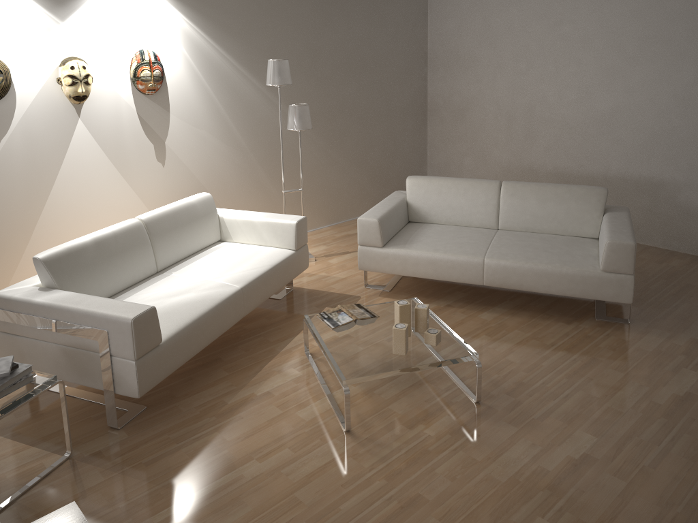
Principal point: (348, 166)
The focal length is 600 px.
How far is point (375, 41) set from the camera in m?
6.09

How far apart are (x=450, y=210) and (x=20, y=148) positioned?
3045 mm

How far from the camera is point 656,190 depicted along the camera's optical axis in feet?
16.7

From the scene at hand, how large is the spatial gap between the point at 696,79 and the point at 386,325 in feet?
11.0

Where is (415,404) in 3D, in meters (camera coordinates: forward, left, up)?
(2.94, -0.33, -1.18)

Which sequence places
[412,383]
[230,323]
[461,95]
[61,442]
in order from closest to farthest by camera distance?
[61,442]
[412,383]
[230,323]
[461,95]

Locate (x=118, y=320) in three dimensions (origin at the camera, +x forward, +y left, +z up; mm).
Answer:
(2658, 1028, -688)

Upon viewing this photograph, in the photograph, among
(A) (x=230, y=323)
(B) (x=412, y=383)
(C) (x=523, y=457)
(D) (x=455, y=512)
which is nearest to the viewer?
(D) (x=455, y=512)

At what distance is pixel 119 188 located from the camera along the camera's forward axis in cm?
446

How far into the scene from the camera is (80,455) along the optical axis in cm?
262

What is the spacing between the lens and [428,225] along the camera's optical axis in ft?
15.0

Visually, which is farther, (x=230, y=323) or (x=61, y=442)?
(x=230, y=323)

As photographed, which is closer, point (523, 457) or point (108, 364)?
point (523, 457)

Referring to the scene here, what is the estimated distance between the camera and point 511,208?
437 cm

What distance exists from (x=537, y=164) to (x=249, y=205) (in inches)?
111

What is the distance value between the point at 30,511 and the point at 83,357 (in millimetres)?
655

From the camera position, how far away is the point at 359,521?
7.27 feet

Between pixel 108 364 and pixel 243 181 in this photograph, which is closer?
pixel 108 364

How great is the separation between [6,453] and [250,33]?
3.48 m

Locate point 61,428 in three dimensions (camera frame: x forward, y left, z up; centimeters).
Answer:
(281, 136, -124)

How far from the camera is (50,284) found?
9.94 ft

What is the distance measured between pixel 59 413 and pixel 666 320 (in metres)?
3.55

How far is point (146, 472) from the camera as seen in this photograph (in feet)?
8.20
